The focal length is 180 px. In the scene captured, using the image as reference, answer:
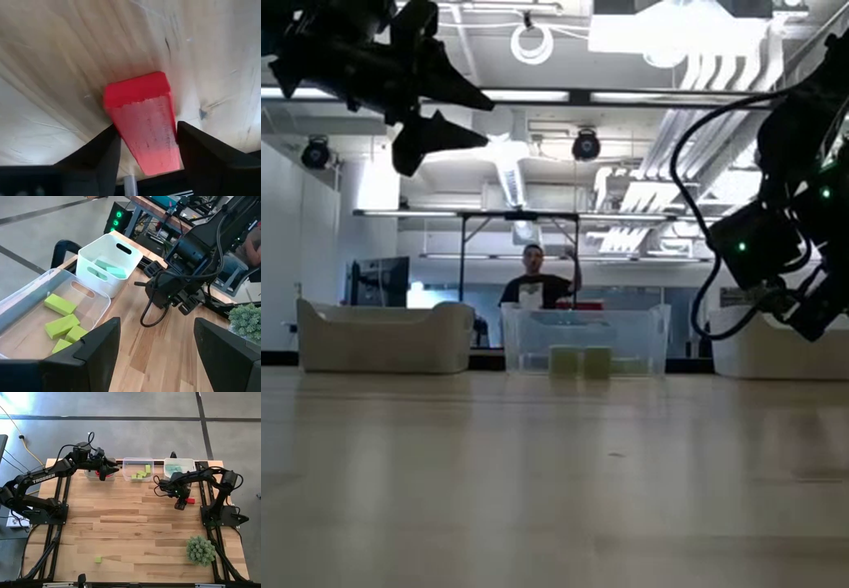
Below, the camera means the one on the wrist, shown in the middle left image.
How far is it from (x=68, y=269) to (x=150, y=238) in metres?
2.263

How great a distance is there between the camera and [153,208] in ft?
4.926

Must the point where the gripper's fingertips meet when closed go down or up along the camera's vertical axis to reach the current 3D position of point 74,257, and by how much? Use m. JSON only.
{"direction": "up", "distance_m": 0.125}

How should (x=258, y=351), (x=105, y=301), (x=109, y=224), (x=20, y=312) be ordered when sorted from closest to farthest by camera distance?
(x=258, y=351)
(x=20, y=312)
(x=105, y=301)
(x=109, y=224)

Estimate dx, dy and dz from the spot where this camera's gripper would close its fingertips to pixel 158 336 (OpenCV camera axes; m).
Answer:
(0.055, 0.092, 0.351)

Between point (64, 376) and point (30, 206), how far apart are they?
2.817m

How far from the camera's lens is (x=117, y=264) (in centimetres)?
59.9

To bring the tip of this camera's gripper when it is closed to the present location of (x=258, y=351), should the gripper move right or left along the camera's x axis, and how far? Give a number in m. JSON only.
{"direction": "right", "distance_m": 0.029}

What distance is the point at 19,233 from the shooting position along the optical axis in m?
1.858

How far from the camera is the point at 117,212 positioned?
2.340 m

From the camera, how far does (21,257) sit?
1.641 metres

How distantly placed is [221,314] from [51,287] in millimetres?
594

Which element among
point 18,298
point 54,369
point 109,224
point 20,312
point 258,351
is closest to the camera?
point 54,369

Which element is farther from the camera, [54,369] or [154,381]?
[154,381]

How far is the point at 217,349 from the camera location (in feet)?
0.256

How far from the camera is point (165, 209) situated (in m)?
1.559

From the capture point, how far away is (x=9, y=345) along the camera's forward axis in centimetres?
31.1

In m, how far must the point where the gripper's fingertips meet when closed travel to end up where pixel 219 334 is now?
0.037

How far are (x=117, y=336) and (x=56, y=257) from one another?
49.8 cm

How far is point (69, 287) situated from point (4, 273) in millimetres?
1304

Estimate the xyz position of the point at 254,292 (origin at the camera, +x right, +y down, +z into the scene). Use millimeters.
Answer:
(2428, -27, 3236)

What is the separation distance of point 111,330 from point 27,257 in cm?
185.7

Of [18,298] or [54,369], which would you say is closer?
[54,369]

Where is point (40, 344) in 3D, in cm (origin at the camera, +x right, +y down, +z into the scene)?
(-16.2, 9.1, 33.1)

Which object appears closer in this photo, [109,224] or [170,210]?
[170,210]

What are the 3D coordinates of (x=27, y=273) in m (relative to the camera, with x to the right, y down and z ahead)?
(-0.847, -0.169, 1.529)

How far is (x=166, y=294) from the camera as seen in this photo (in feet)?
1.309
